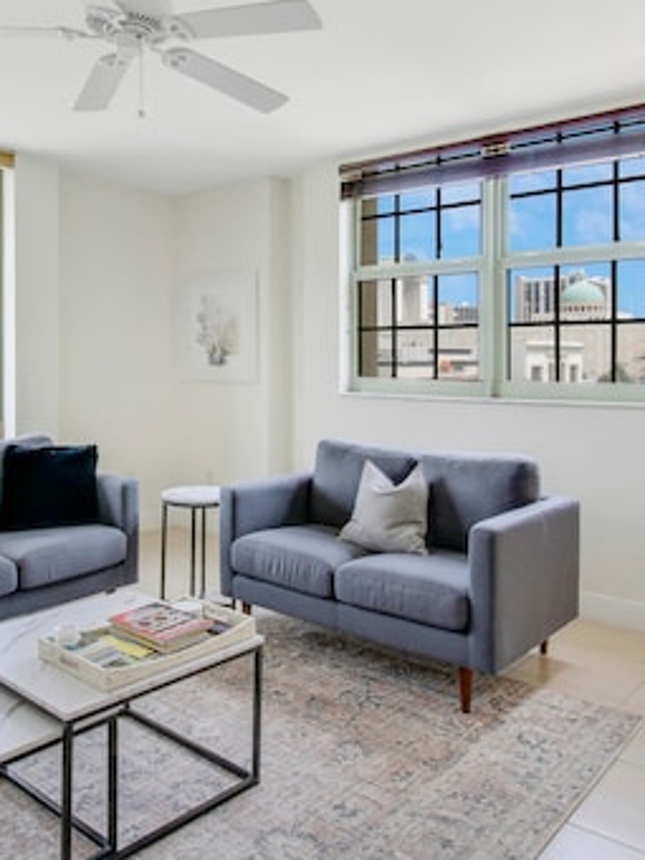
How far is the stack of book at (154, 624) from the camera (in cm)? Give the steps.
Edges: (112, 616), (197, 640)
Physical size ≈ 26.7 cm
Apparent size = √((197 - 112)² + (640 - 616)²) = 88 px
Focal length ≈ 780 px
Distance from the camera = focal length × physical size / apparent size = 780 × 26.7 / 88 = 236.7 cm
